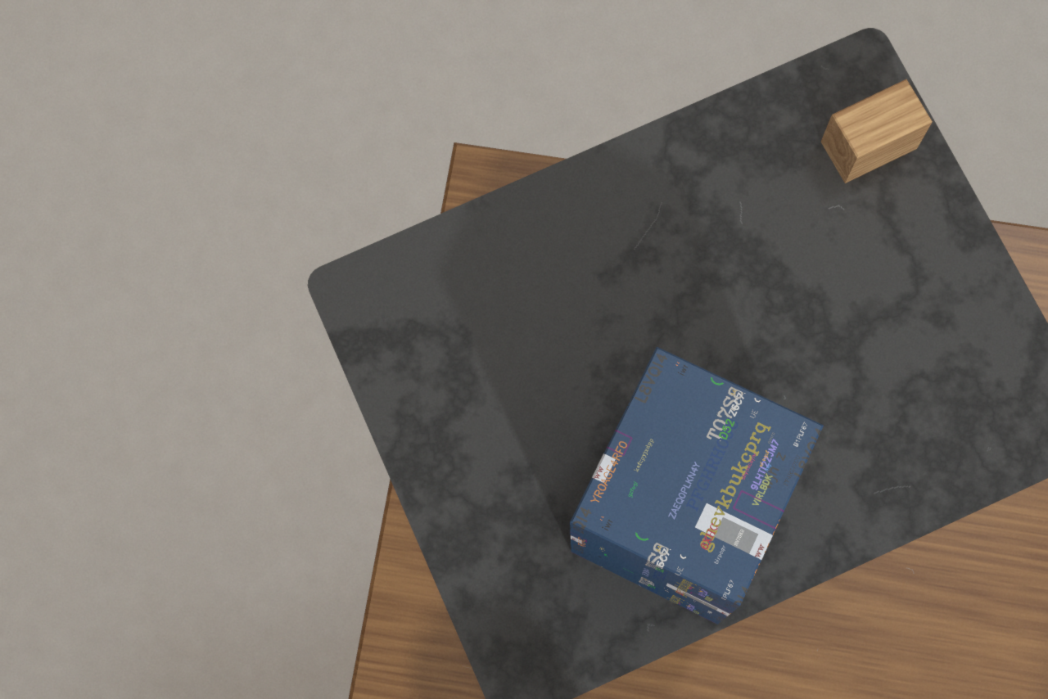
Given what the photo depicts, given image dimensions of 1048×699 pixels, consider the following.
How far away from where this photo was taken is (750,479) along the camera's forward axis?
23.37 inches

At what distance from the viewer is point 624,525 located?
23.27 inches

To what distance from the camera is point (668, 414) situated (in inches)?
23.66

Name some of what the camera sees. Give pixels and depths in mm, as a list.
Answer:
- box (692, 486): 594 mm

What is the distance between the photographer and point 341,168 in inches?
60.03

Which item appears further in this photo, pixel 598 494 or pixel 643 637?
pixel 643 637

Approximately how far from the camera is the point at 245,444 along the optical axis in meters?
1.460

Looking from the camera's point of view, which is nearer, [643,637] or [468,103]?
[643,637]

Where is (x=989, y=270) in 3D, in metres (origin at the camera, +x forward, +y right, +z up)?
(0.713, 0.214, 0.036)

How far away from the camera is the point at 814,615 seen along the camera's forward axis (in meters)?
0.678

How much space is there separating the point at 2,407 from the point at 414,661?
0.919 metres

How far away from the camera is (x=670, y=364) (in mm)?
606

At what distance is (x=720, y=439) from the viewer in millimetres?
598

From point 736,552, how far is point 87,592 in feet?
3.230

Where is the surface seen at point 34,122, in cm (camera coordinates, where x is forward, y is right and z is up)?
(154.8, -48.9, 22.7)

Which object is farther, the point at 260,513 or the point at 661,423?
the point at 260,513

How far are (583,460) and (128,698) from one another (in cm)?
85.0
